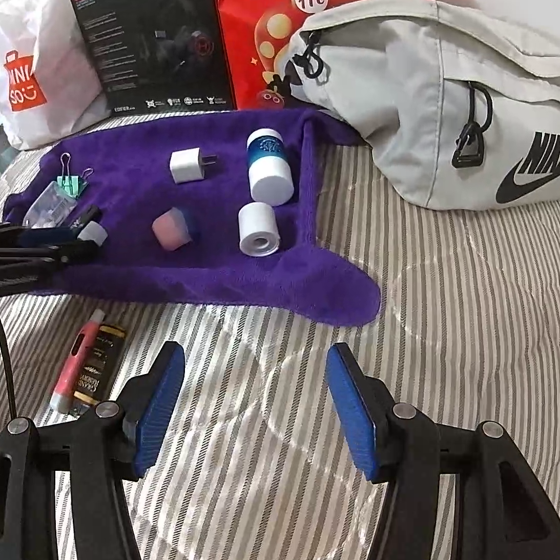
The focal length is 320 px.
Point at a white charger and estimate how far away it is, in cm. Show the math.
Pixel: (188, 163)
Opposite edges: (169, 168), (216, 160)
Size in pixels = √((216 − 169)² + (168 − 160)²) = 48 px
Real size ≈ 4.6 cm
Depth = focal length × real size / size in pixels = 320 × 4.6 / 48 = 30.7 cm
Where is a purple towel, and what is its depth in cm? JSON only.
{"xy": [305, 278], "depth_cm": 18.7}
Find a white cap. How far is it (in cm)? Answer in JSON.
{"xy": [94, 232], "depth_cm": 25.6}
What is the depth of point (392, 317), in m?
0.20
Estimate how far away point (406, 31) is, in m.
0.15
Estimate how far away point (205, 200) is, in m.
0.28
